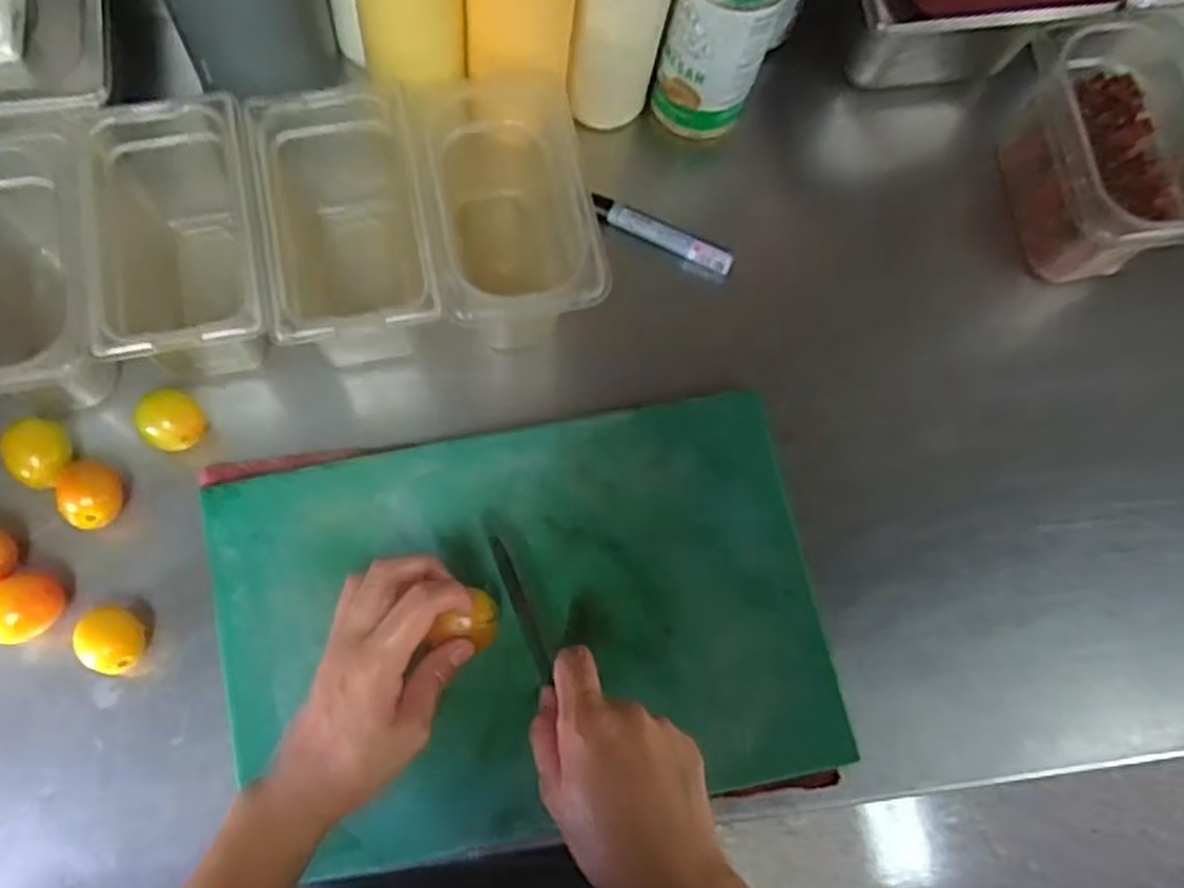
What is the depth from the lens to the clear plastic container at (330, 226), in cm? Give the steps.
Edge pixels: (325, 90), (368, 365)
Real span across the view ≈ 19.3 cm
Apparent span = √((368 - 325)² + (365 - 90)²) = 278 px
Focal length ≈ 840 px
Depth = focal length · real span / apparent span = 840 · 19.3 / 278 = 58.3 cm
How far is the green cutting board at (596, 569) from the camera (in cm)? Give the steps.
Edge pixels: (221, 680), (811, 589)
Real span across the view ≈ 39.0 cm
Apparent span = √((811 - 221)² + (680 - 589)²) = 597 px
Depth = focal length · real span / apparent span = 840 · 39.0 / 597 = 54.9 cm
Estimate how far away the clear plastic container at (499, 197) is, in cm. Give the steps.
Edge pixels: (482, 82), (539, 344)
Real span across the view ≈ 18.7 cm
Apparent span = √((539 - 482)² + (344 - 82)²) = 268 px
Depth = focal length · real span / apparent span = 840 · 18.7 / 268 = 58.6 cm
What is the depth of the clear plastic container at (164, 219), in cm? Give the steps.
Edge pixels: (168, 101), (186, 376)
Real span across the view ≈ 18.7 cm
Apparent span = √((186 - 168)² + (376 - 101)²) = 276 px
Depth = focal length · real span / apparent span = 840 · 18.7 / 276 = 56.9 cm
